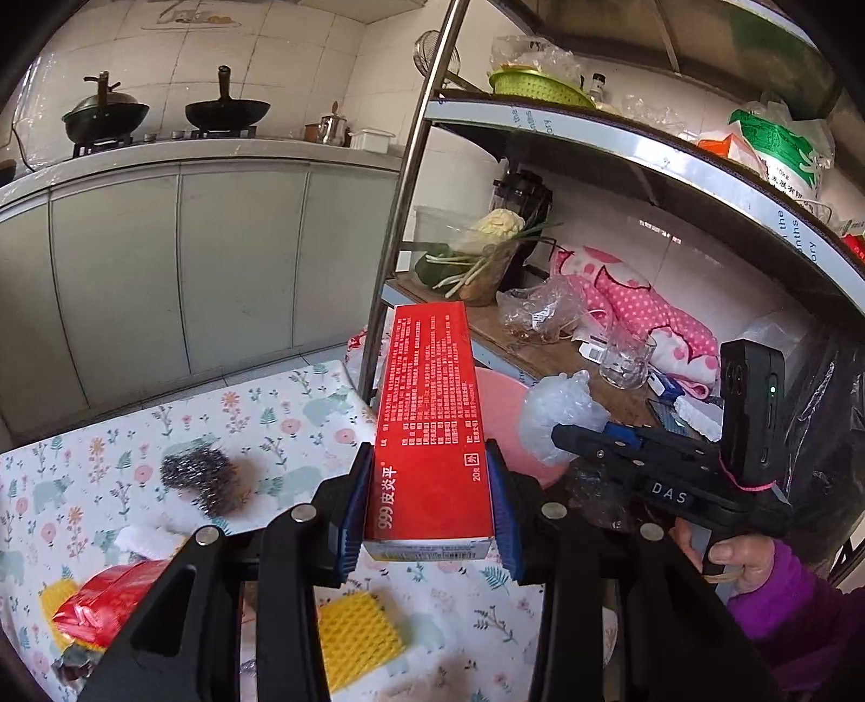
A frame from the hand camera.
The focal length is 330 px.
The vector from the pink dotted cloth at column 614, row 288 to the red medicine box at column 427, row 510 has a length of 690 mm.
